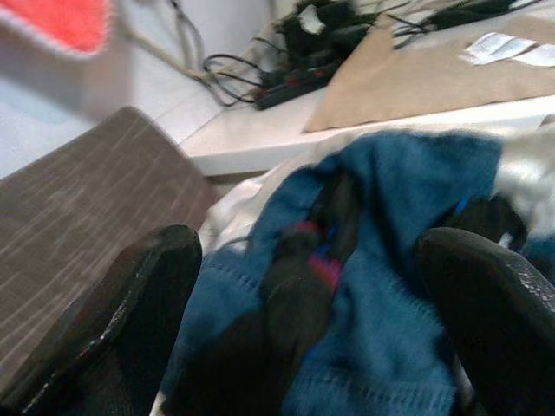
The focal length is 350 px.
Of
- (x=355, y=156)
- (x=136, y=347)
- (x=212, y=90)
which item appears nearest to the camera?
(x=136, y=347)

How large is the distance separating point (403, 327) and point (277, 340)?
6.8cm

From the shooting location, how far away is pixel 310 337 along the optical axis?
0.197 meters

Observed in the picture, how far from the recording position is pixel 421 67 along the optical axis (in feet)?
1.544

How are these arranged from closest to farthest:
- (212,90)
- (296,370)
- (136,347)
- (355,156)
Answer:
(136,347)
(296,370)
(355,156)
(212,90)

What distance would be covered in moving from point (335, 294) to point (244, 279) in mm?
66

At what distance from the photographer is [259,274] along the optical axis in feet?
0.816

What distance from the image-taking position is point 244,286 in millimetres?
243

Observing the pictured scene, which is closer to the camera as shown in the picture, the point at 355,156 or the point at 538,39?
the point at 355,156

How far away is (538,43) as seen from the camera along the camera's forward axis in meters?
0.422

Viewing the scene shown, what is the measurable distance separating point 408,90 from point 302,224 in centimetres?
26.8

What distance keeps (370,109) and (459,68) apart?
0.120 metres

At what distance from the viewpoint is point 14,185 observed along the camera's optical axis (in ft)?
1.008

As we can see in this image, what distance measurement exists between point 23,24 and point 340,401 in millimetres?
428

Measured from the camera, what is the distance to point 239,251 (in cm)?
28.1

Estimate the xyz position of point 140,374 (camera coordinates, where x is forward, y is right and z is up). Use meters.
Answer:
(0.068, -0.027, -0.032)

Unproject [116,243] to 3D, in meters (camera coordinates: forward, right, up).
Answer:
(0.346, -0.160, -0.035)

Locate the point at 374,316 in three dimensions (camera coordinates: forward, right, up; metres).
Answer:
(0.196, 0.052, -0.061)

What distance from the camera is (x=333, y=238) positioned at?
0.801 feet

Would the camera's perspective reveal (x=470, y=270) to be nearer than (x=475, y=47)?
Yes

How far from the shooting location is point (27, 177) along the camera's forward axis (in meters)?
0.316

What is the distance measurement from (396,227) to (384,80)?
0.321 metres

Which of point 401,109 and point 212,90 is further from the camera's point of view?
point 212,90
